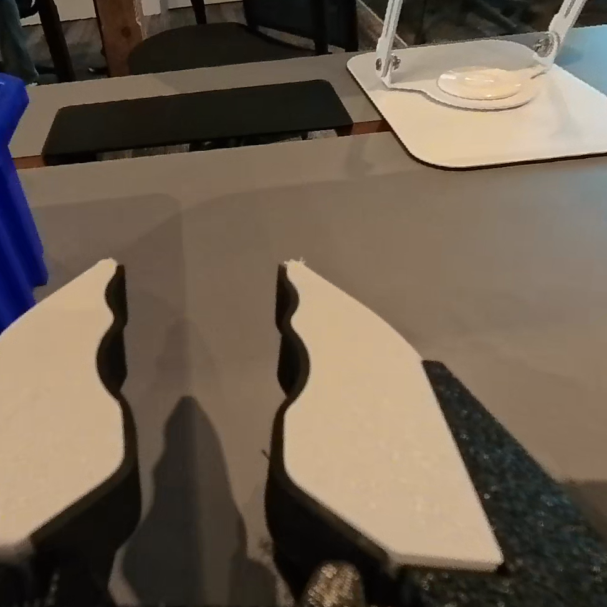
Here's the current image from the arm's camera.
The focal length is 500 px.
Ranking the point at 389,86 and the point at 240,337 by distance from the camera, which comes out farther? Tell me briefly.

The point at 389,86 is deeper.

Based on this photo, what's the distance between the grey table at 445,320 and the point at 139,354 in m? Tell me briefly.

Best guess: 0.151 meters.

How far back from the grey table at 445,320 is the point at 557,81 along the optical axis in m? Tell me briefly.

Roughly 0.200 meters farther from the camera.

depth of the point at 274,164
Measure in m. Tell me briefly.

The point at 274,164 sits about 0.369 meters away.

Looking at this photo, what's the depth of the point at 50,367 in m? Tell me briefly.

Depth: 0.083 meters.

